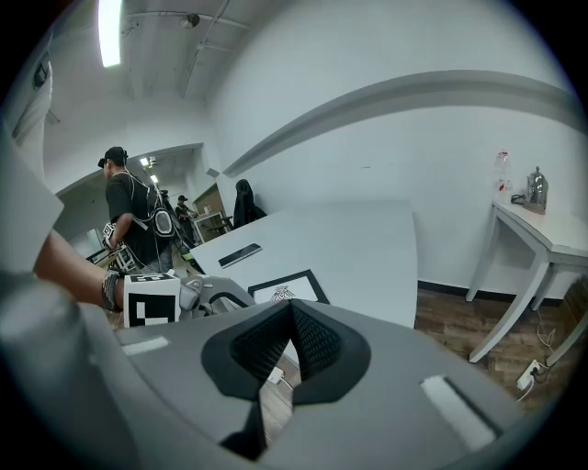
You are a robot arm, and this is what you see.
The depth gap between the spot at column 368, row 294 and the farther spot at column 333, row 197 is 0.914 meters.
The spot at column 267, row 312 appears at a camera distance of 0.085 meters.
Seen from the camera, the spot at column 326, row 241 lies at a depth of 0.467 meters.
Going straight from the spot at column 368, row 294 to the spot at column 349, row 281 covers 0.052 meters.
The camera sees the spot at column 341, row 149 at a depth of 0.930 meters.
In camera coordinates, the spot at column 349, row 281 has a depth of 0.275 meters.
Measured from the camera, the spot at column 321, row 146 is 1.025 meters away.
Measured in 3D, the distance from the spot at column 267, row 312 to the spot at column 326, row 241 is 0.404 meters.
